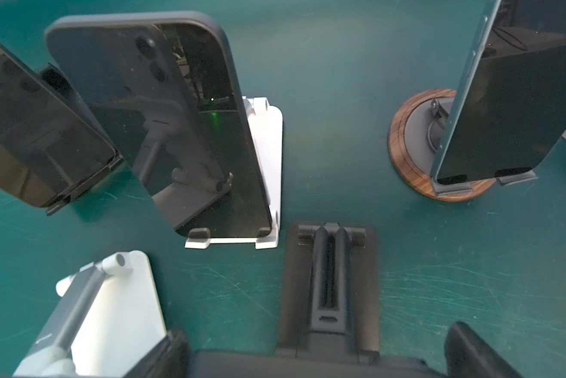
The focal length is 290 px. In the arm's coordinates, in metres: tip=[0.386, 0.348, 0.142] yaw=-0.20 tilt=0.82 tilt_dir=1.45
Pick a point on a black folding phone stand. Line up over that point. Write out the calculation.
Black folding phone stand: pixel (328, 364)
Where the gripper would land: (307, 342)
Error right in the picture: about 0.007 m
Error up in the picture: about -0.001 m
Picture right, in the arm's axes = (cos(yaw), sin(yaw)) = (cos(-0.20), sin(-0.20)) = (0.980, -0.199)
Picture up, in the arm's axes = (-sin(yaw), cos(yaw)) = (0.199, 0.980)
Move = error right * picture right + error up * picture up = 0.007 * (0.980, -0.199) + (-0.001) * (0.199, 0.980) = (0.007, -0.002) m
Target = tip + move = (0.386, 0.348) + (0.007, -0.002) = (0.393, 0.346) m
Length of the move = sqrt(0.007^2 + (-0.002)^2) = 0.007 m
Already lined up (within 0.02 m)? 0.007 < 0.02, so yes
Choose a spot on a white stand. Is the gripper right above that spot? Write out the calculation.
White stand: pixel (265, 118)
Where the gripper would land: (307, 342)
Error right in the picture: about -0.046 m
Error up in the picture: about 0.145 m
Picture right, in the arm's axes = (cos(yaw), sin(yaw)) = (cos(-0.20), sin(-0.20)) = (0.980, -0.199)
Picture up, in the arm's axes = (-sin(yaw), cos(yaw)) = (0.199, 0.980)
Move = error right * picture right + error up * picture up = -0.046 * (0.980, -0.199) + 0.145 * (0.199, 0.980) = (-0.016, 0.151) m
Target = tip + move = (0.386, 0.348) + (-0.016, 0.151) = (0.370, 0.499) m
Length of the move = sqrt((-0.016)^2 + 0.151^2) = 0.152 m
Lined up (within 0.02 m)? 0.152 >= 0.02, so no
